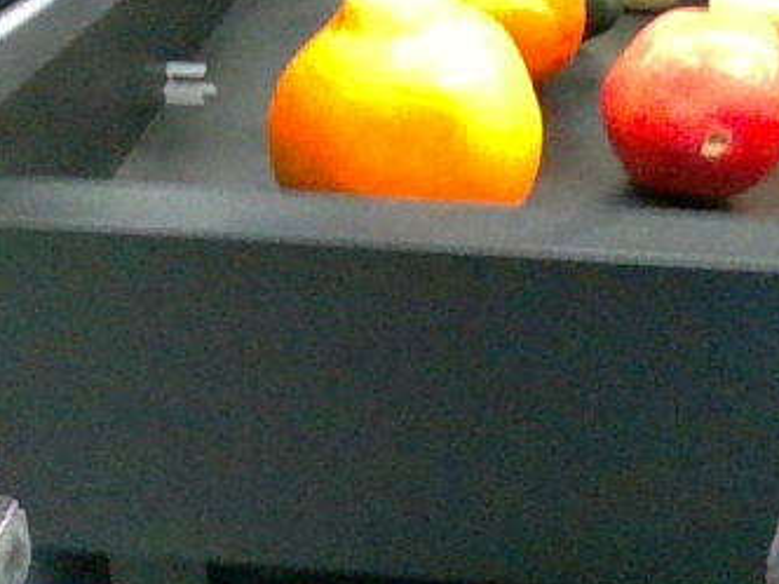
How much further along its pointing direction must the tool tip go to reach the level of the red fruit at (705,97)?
Around 256mm to go.
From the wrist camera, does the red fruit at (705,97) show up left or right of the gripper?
From what I can see, right.
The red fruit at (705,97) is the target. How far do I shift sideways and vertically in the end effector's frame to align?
Move the gripper 132mm right and 23mm down.
